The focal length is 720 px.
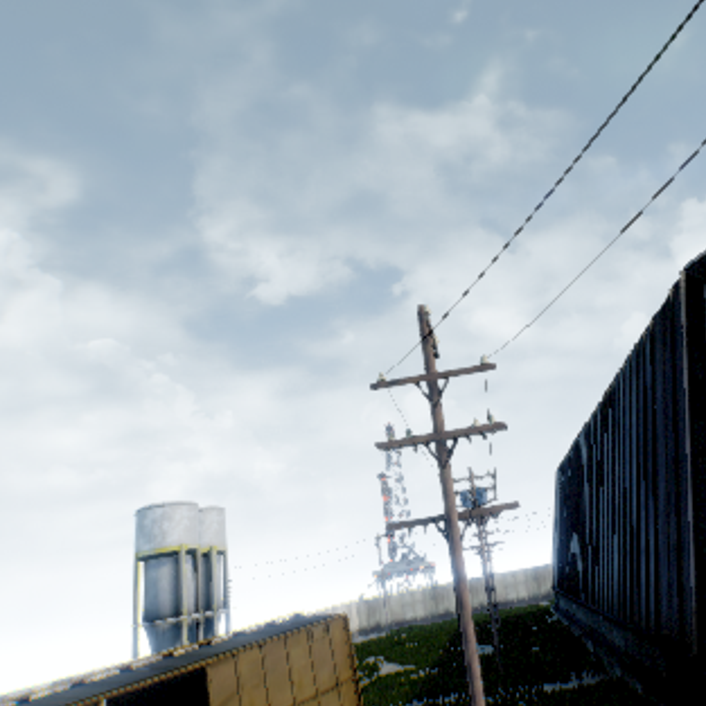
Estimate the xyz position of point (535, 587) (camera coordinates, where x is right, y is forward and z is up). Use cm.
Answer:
(2018, 7725, -2489)

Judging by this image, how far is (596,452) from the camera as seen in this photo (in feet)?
117

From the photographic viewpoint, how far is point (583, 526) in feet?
132

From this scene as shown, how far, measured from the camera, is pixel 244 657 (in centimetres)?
1866

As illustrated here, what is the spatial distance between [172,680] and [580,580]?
26.9m

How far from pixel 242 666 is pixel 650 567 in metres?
12.1

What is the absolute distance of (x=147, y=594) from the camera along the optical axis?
55.3 meters

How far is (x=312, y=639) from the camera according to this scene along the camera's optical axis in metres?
20.5

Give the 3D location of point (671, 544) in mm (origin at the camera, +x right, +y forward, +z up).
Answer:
(8907, 19200, -5324)

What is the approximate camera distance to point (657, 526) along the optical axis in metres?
21.0

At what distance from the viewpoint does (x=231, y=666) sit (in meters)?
18.3

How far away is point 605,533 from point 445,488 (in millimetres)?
22069

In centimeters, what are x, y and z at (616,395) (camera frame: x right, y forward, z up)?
(1132, 2924, -184)

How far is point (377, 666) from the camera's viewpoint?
1856 inches

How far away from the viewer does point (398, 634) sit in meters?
71.6

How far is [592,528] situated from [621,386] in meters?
10.5
